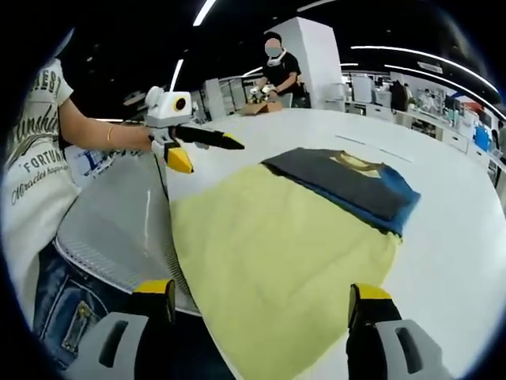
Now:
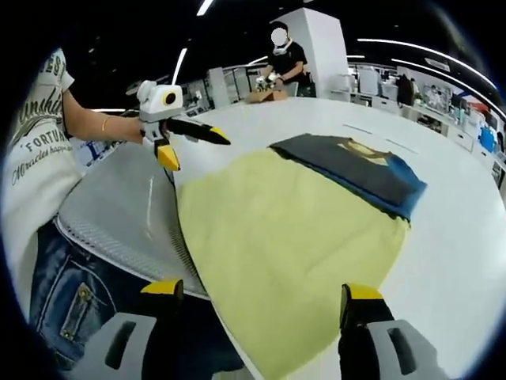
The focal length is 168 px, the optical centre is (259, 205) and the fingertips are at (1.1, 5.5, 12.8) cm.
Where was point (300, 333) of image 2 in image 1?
[290, 348]
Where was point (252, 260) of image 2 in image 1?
[242, 278]
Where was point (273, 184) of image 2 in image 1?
[264, 201]
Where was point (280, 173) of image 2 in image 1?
[271, 190]
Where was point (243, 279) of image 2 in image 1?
[233, 297]
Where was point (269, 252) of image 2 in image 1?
[259, 270]
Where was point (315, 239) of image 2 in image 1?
[304, 257]
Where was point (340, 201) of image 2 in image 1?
[330, 217]
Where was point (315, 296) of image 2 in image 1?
[304, 313]
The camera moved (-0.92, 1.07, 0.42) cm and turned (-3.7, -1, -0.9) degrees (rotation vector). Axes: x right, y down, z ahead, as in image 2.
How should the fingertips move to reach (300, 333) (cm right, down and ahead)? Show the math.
Same point in image 1: (290, 348)
Lens distortion: too large to triangulate
Estimated depth ~ 10.9 cm
Right of the camera ~ 3.4 cm
Down from the camera ~ 10.8 cm
Offset = (right, down, depth) - fingertips = (3.4, 10.8, 10.9) - (1.1, 5.5, 12.8) = (2.3, 5.3, -1.9) cm
Between the fingers? no
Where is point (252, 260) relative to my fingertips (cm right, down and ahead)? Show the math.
Same point in image 1: (242, 278)
Lens distortion: small
With the camera's turn undone = (242, 278) rotated by (3.7, 1, 0.9) degrees = (244, 265)
Shift in x = 244 - 252 = -8 px, too small to triangulate
Estimated depth ~ 17.6 cm
Right of the camera ~ -0.8 cm
Down from the camera ~ 6.0 cm
Offset = (right, down, depth) - fingertips = (-0.8, 6.0, 17.6) - (1.1, 5.5, 12.8) = (-1.9, 0.5, 4.8) cm
Between the fingers? no
